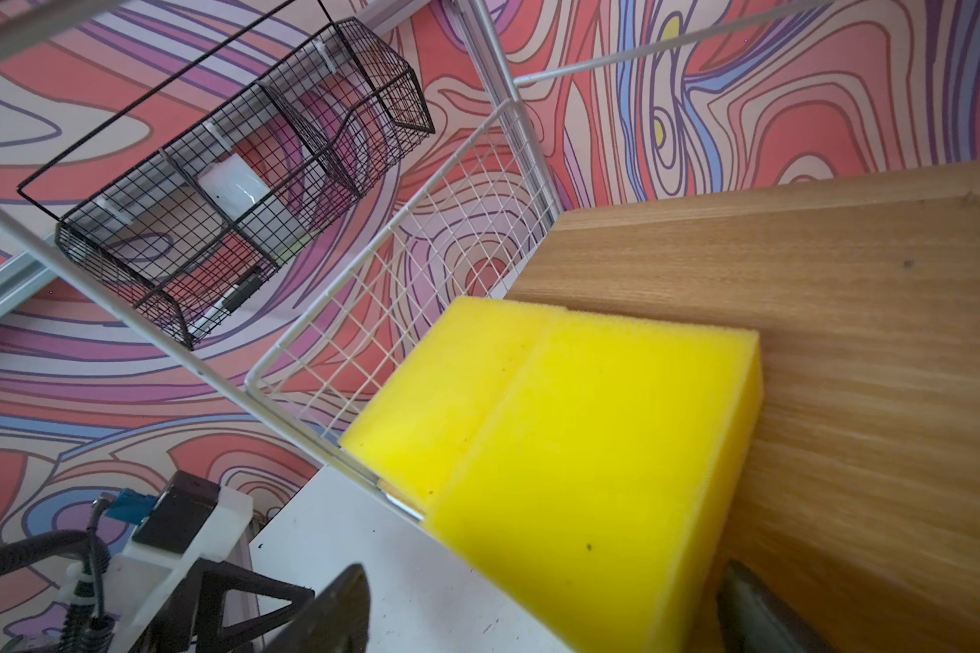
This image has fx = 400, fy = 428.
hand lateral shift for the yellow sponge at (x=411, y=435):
4.6 cm to the left
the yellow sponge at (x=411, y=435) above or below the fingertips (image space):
above
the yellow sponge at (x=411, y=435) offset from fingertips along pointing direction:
6.2 cm
